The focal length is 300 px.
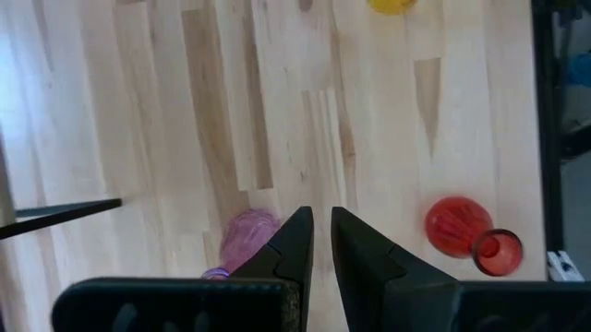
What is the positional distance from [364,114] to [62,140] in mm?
393

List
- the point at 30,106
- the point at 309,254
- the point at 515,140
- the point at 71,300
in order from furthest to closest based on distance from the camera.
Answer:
the point at 30,106 → the point at 515,140 → the point at 309,254 → the point at 71,300

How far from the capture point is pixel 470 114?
35.0 centimetres

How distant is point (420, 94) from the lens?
353 mm

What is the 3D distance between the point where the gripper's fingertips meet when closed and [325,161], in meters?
0.260

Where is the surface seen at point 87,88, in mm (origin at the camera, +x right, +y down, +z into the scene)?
(-272, -103, 382)

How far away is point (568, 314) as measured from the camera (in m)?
0.036

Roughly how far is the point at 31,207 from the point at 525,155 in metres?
0.636

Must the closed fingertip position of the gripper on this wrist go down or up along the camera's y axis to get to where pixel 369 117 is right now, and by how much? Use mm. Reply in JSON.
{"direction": "up", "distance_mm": 80}

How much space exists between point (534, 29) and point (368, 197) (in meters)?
0.269

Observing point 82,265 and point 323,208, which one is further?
point 82,265

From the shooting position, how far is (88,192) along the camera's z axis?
39.4cm

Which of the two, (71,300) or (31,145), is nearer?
(71,300)

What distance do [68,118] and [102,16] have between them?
139 millimetres

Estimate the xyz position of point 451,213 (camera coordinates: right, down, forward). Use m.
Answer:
(0.174, 0.051, 0.336)

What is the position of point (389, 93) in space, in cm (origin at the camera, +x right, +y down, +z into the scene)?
(10.9, -8.9, 35.5)

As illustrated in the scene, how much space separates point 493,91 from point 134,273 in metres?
0.507

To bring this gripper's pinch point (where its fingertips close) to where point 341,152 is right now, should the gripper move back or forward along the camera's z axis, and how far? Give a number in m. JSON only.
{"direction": "forward", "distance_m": 0.256}

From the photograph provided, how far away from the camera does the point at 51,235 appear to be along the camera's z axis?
0.403 m

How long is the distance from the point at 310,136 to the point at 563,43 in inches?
11.78

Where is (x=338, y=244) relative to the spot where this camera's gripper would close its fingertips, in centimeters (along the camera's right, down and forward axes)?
(0.2, 0.4, -1.9)

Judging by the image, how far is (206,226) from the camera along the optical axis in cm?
38.6

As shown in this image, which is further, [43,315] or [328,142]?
[43,315]

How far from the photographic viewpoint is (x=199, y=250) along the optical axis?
0.389 meters

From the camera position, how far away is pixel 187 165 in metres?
0.381

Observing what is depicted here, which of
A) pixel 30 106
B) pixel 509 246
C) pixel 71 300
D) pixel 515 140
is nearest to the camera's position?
pixel 71 300

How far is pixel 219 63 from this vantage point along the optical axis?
0.368 meters
